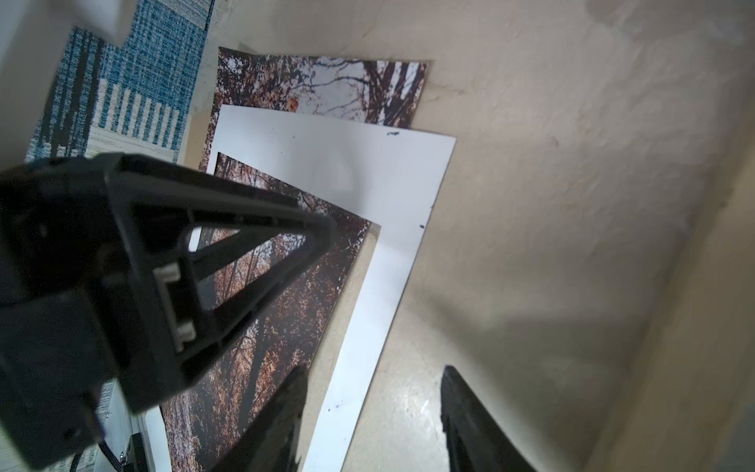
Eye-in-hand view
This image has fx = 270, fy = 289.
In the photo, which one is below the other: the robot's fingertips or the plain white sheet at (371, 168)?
The robot's fingertips
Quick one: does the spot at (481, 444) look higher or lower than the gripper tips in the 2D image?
Lower
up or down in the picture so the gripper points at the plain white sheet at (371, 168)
Up
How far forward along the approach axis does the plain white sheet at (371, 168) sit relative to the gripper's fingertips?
Approximately 9.5 centimetres
